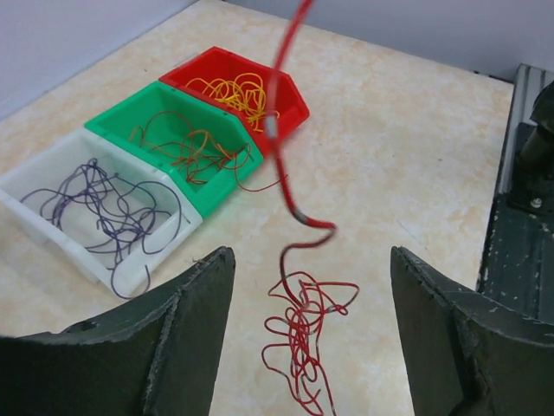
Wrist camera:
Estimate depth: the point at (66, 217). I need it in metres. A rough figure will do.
0.47 metres

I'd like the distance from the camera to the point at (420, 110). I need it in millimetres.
620 millimetres

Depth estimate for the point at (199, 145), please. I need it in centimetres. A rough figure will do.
54 centimetres

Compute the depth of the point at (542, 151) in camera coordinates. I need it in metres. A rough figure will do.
0.48 metres

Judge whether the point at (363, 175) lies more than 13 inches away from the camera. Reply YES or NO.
YES

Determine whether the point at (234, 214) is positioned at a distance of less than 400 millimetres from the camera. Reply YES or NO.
NO

